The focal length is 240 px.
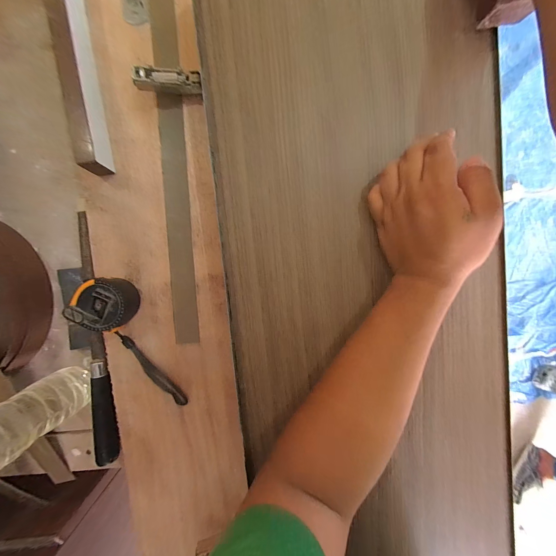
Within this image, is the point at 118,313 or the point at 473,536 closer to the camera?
the point at 118,313

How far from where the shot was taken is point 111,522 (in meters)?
0.41

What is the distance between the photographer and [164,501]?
31.6 cm

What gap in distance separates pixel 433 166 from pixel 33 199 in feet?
1.45

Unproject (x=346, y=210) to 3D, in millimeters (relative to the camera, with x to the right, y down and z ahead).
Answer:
(77, -76, 268)

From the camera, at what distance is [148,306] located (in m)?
0.29

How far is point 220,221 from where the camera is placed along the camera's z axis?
0.853 feet

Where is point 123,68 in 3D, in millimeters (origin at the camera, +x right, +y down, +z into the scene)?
(-180, -243, 278)

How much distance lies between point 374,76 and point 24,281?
487mm

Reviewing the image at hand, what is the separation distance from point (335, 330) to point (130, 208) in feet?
0.93

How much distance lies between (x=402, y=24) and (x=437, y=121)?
4.27 inches

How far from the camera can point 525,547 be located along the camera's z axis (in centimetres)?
137.9

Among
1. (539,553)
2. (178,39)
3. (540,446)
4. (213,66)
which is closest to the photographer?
(213,66)

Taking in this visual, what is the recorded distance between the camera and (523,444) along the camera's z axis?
1105mm

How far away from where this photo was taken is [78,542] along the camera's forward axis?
1.141 ft

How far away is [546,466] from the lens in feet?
3.38

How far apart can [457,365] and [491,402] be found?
0.07m

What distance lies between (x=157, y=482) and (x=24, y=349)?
23.6cm

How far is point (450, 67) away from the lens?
0.26m

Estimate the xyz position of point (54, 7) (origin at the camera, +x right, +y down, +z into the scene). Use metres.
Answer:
(-0.224, -0.271, 0.239)

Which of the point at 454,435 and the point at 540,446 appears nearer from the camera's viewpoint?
the point at 454,435

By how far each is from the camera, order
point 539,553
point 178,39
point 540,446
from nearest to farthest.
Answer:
1. point 178,39
2. point 540,446
3. point 539,553

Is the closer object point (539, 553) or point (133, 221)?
point (133, 221)
